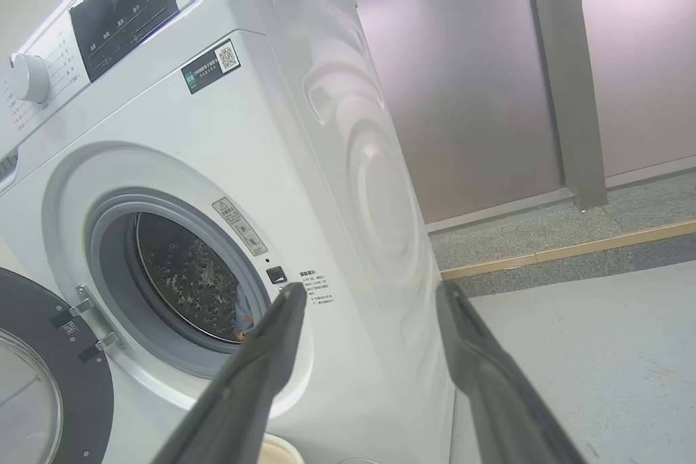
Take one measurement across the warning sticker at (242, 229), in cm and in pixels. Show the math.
Actual span ≈ 8.0 cm
Endpoints: (219, 200), (262, 253)
Span in pixels = sqrt((262 - 219)^2 + (253 - 200)^2) = 68 px
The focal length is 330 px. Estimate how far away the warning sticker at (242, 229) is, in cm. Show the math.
Depth = focal length * actual span / span in pixels = 330 * 8.0 / 68 = 38.8 cm
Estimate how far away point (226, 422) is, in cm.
6.4
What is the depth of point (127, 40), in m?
0.346
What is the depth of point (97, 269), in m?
0.517
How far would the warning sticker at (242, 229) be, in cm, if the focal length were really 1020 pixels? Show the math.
Depth = focal length * actual span / span in pixels = 1020 * 8.0 / 68 = 120.0 cm
